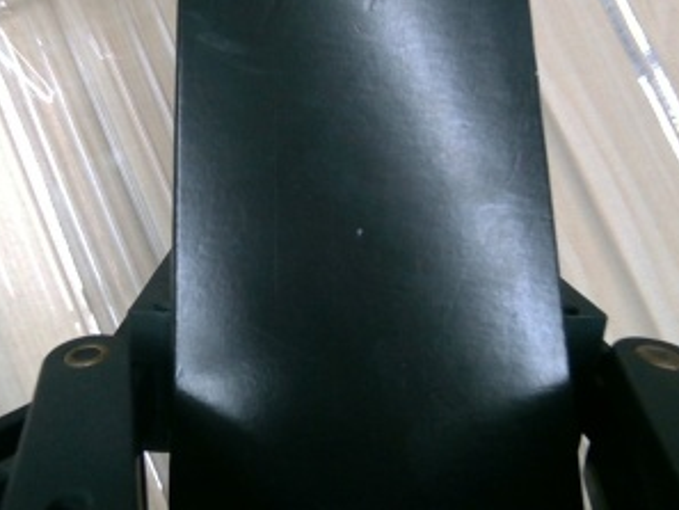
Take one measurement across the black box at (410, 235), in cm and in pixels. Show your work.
True span ≈ 5.3 cm
Endpoints: (177, 235), (554, 235)
Apparent span = 554 − 177 = 377 px
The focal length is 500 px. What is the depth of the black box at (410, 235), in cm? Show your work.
Distance from the camera = focal length × true span / apparent span = 500 × 5.3 / 377 = 7.0 cm
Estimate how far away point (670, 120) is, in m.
0.197
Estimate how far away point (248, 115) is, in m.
0.071
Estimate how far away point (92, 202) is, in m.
0.168
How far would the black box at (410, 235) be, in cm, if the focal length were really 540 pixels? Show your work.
Distance from the camera = focal length × true span / apparent span = 540 × 5.3 / 377 = 7.6 cm
